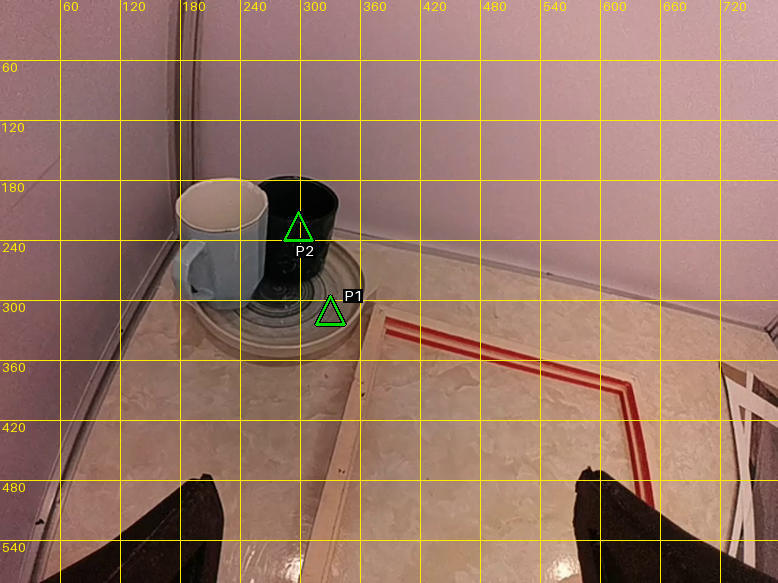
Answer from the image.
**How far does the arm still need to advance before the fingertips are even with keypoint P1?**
32.3 centimeters

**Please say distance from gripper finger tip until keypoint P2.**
33.1 centimeters

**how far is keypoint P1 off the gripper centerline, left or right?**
6.1 centimeters left

